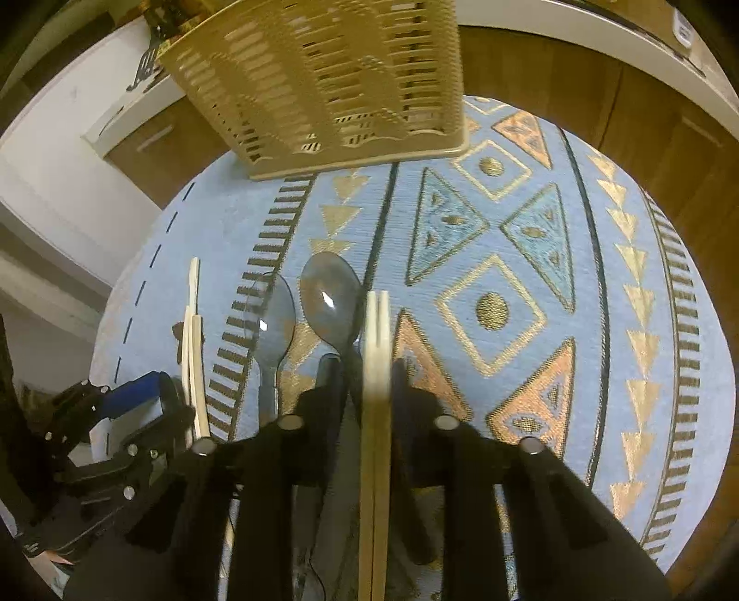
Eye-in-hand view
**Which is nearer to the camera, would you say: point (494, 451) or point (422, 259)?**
point (494, 451)

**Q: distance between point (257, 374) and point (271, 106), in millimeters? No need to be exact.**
168

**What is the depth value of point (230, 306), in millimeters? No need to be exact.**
174

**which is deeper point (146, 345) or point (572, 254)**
point (146, 345)

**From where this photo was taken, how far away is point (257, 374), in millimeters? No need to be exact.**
150

